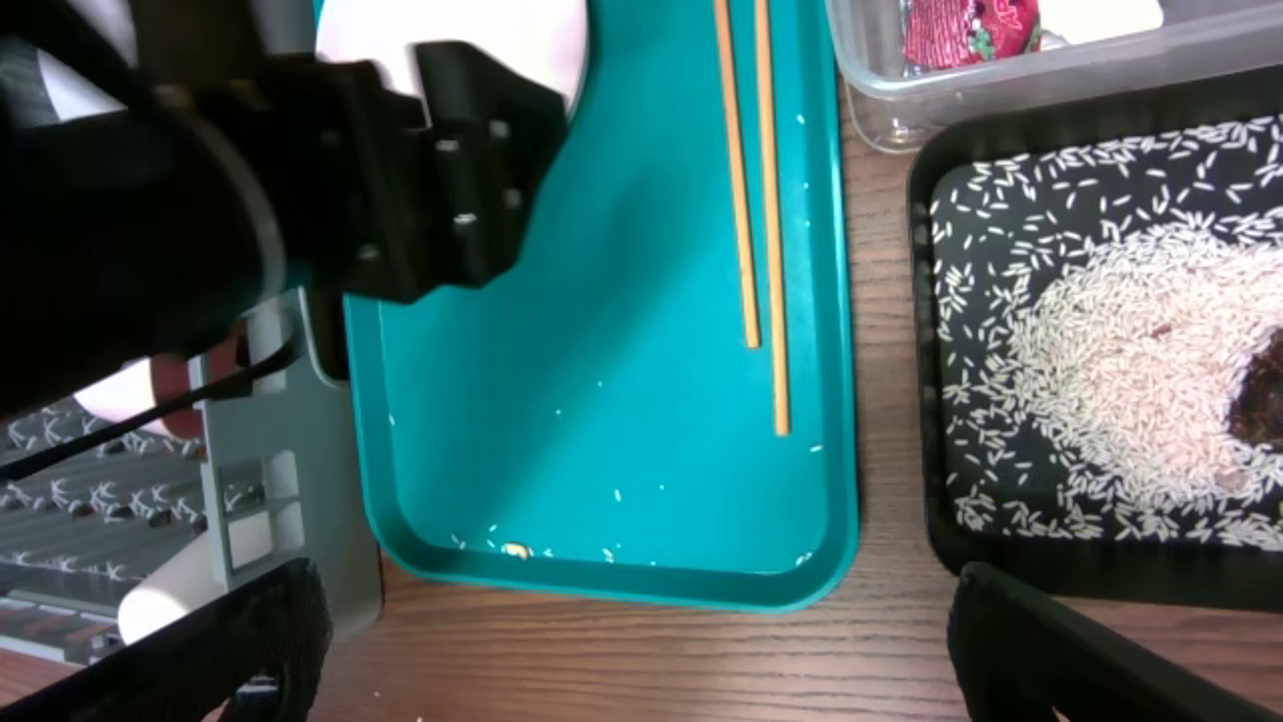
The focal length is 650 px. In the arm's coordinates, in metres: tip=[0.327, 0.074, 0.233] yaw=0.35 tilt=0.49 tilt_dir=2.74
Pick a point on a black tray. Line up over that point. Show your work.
Black tray: pixel (1169, 572)
Going straight down, the gripper lands at: (817, 387)
Error right in the picture ~ 0.143 m
Error up in the picture ~ -0.067 m
Picture right, in the arm's axes = (cos(yaw), sin(yaw)) = (cos(0.35), sin(0.35)) = (0.939, 0.343)
Picture up, in the arm's axes = (-sin(yaw), cos(yaw)) = (-0.343, 0.939)
Move = error right * picture right + error up * picture up = 0.143 * (0.939, 0.343) + (-0.067) * (-0.343, 0.939) = (0.157, -0.014) m
Target = tip + move = (0.327, 0.074) + (0.157, -0.014) = (0.484, 0.060) m
Length of the move = sqrt(0.157**2 + (-0.014)**2) = 0.158 m
Lined up before moving (within 0.02 m)? 0.158 >= 0.02, so no
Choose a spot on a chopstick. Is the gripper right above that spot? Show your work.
Chopstick: pixel (728, 67)
Going straight down, the gripper lands at: (817, 387)
Error right in the picture ~ -0.047 m
Error up in the picture ~ 0.154 m
Picture right, in the arm's axes = (cos(yaw), sin(yaw)) = (cos(0.35), sin(0.35)) = (0.939, 0.343)
Picture up, in the arm's axes = (-sin(yaw), cos(yaw)) = (-0.343, 0.939)
Move = error right * picture right + error up * picture up = -0.047 * (0.939, 0.343) + 0.154 * (-0.343, 0.939) = (-0.097, 0.128) m
Target = tip + move = (0.327, 0.074) + (-0.097, 0.128) = (0.230, 0.202) m
Length of the move = sqrt((-0.097)**2 + 0.128**2) = 0.161 m
Lined up (within 0.02 m)? 0.161 >= 0.02, so no
